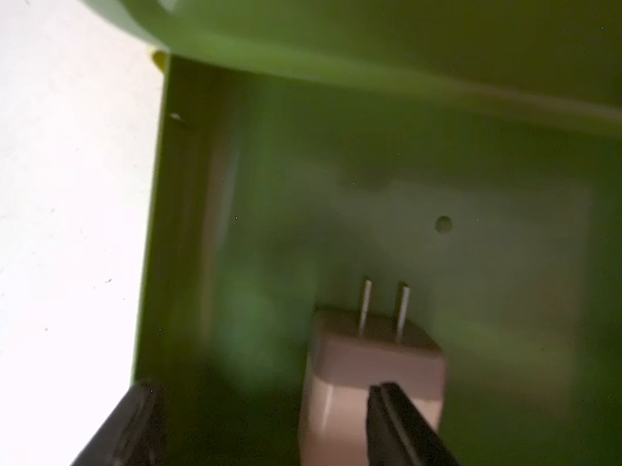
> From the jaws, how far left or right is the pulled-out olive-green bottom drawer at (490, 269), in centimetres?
Right by 8.1 cm
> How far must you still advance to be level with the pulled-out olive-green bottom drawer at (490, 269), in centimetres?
5.9 cm
